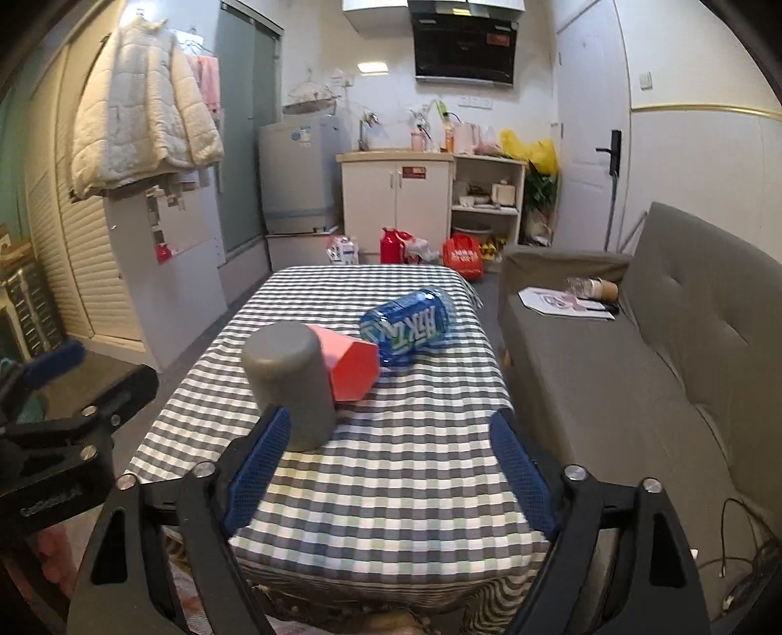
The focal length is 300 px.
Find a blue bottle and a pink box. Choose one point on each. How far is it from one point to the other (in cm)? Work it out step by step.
Blue bottle: pixel (414, 320), depth ~ 34.2 cm
Pink box: pixel (351, 360), depth ~ 28.6 cm
Difference in the image plane ~ 7.5 cm
Depth difference = 34.2 - 28.6 = 5.6 cm
Total distance = sqrt(difference in the image plane**2 + depth difference**2) = sqrt(7.5**2 + 5.6**2) = 9.4 cm
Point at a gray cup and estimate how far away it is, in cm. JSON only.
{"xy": [283, 362], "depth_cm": 21.1}
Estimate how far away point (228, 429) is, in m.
0.267
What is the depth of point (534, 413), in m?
0.653
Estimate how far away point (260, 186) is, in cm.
179.7
